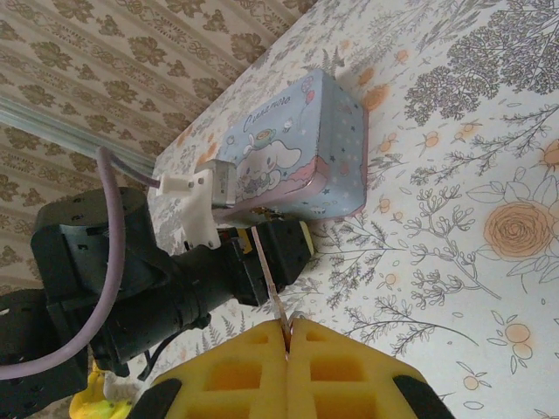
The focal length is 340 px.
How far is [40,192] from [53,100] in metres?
0.215

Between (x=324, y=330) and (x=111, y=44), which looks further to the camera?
(x=111, y=44)

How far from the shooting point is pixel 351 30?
441 millimetres

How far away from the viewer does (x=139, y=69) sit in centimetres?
69.2

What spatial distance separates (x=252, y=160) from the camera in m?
0.360

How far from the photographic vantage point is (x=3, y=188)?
2.429 feet

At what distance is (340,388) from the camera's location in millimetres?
61

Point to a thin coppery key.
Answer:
[269, 271]

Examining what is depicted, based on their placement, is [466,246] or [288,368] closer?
[288,368]

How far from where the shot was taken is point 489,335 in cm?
21.3

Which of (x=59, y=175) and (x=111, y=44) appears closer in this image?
(x=111, y=44)

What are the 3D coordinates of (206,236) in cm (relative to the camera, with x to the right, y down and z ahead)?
(-6.5, 2.3, 29.6)

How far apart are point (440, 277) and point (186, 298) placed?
7.55 inches

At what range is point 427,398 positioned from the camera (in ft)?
0.186

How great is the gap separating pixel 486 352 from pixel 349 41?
1.251 feet

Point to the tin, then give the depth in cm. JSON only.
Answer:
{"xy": [297, 148], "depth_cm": 30.7}

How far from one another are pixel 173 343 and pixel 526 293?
468 mm

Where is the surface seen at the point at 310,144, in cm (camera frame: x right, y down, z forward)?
(2.5, -5.6, 29.6)

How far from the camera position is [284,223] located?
0.308 m
